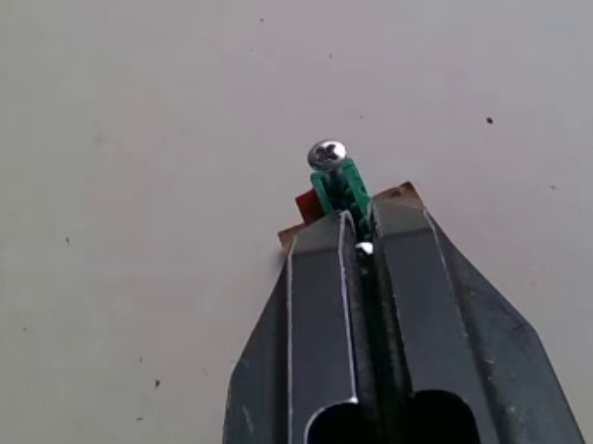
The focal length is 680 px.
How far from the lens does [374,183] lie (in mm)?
122

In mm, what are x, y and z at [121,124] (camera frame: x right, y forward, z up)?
(-36, 140, 20)

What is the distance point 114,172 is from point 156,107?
0.018 metres

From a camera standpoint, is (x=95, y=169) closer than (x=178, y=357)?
No

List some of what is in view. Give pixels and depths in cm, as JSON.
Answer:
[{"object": "screw", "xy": [330, 159], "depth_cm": 10.2}]

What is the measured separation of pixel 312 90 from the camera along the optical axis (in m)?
0.137

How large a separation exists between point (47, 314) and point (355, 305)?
66 mm

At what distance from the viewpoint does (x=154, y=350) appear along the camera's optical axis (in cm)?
11.3

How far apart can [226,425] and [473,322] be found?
0.027m

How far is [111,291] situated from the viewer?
0.393 feet

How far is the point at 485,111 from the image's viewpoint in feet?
0.418

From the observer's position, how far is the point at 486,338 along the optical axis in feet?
0.220

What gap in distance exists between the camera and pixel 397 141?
4.98 inches

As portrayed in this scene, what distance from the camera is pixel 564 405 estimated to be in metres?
0.061

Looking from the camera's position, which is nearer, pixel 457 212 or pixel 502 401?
pixel 502 401

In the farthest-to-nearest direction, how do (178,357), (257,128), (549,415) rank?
(257,128)
(178,357)
(549,415)

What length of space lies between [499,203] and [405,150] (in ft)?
0.065

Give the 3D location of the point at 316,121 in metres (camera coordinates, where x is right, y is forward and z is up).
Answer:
(0.004, 0.132, 0.020)
